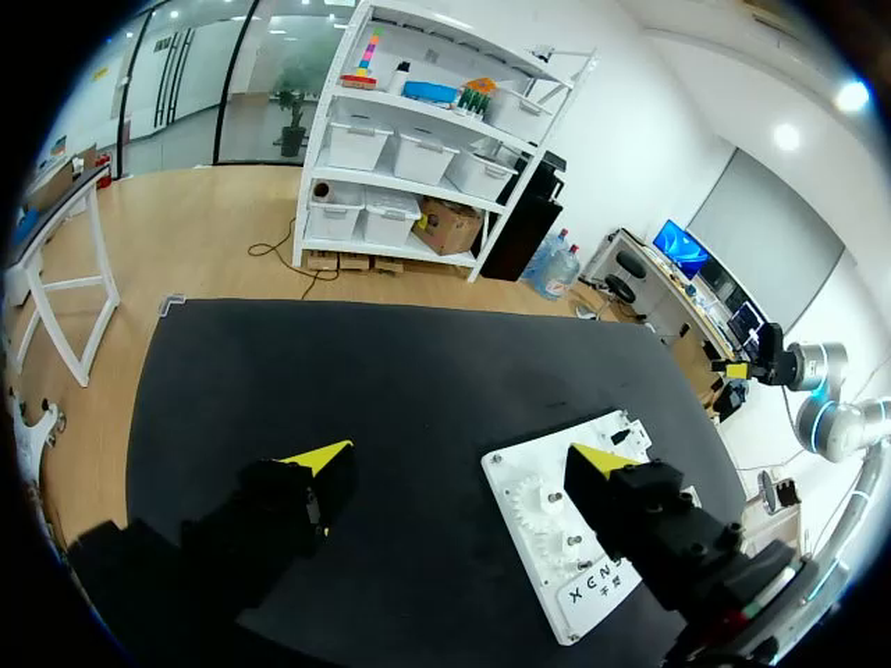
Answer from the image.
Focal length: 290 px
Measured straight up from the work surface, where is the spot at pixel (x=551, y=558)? 17 mm.
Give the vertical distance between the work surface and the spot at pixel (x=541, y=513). 29 mm.
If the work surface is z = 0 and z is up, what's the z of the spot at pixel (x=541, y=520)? 20 mm.
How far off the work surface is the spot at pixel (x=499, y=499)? 0 mm.
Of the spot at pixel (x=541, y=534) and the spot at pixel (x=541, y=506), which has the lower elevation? The spot at pixel (x=541, y=534).
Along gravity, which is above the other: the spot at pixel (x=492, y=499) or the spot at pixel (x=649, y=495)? The spot at pixel (x=649, y=495).
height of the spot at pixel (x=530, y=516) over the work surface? 18 mm.
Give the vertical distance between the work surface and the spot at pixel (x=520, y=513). 16 mm.
